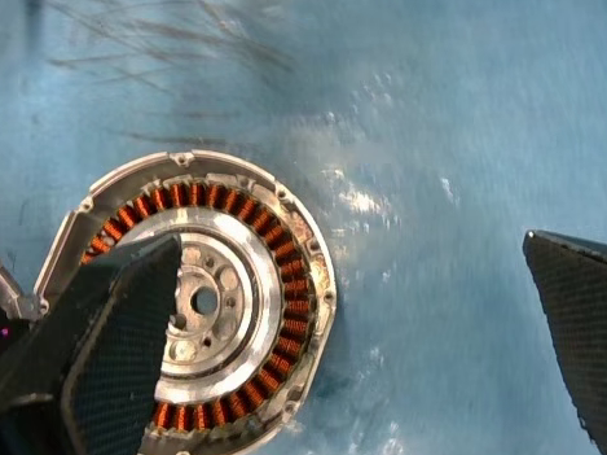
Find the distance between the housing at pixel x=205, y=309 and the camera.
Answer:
0.169m or so.
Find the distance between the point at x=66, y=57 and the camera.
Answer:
0.222m or so.
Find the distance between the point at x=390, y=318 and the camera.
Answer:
0.184m or so.
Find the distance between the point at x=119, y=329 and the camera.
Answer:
0.074m or so.
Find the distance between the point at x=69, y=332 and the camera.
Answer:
0.067m or so.
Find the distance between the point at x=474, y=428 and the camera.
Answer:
0.173m or so.
